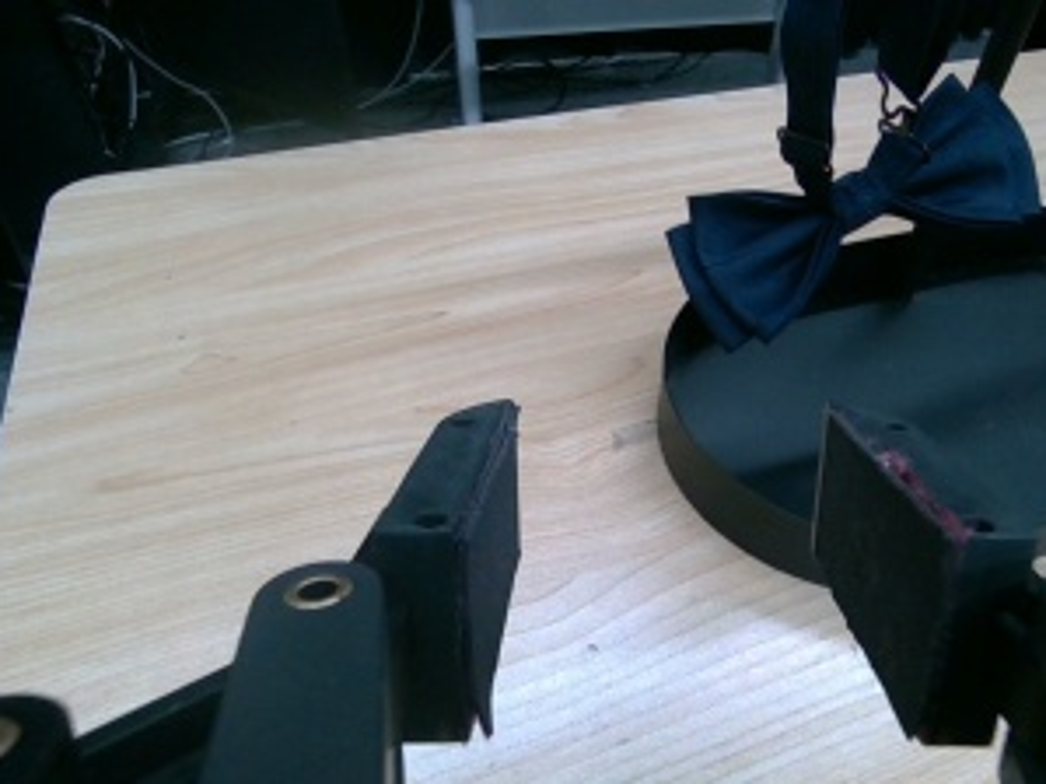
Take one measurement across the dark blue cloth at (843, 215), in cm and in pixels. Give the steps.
Real size ≈ 12.1 cm
Endpoints: (686, 289), (1019, 134)
Apparent size = √((1019 - 686)² + (289 - 134)²) = 367 px
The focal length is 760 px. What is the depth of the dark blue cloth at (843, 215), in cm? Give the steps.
Distance = focal length · real size / apparent size = 760 · 12.1 / 367 = 25.1 cm
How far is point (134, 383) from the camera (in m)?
0.311
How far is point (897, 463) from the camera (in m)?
0.085
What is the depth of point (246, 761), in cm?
5.0
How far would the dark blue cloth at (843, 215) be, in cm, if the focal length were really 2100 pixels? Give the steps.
Distance = focal length · real size / apparent size = 2100 · 12.1 / 367 = 69.2 cm
